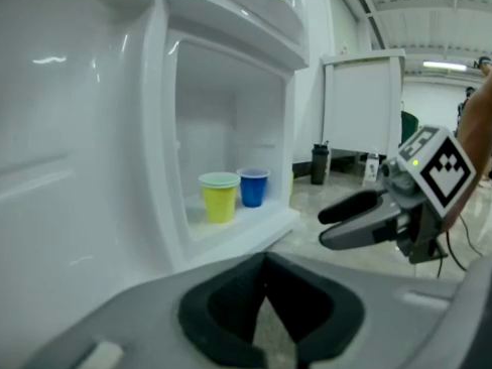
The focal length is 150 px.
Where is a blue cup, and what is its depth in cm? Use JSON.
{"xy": [253, 186], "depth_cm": 32.0}
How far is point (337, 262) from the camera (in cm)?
26.8
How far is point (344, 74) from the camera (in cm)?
84.0
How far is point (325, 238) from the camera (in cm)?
16.8
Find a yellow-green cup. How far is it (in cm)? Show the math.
Position in the image: (220, 197)
Edge pixels: (204, 198), (236, 198)
Span in pixels = 236 - 204 = 32 px
Physical span ≈ 5.8 cm
Distance = focal length * physical span / span in pixels = 150 * 5.8 / 32 = 27.2 cm
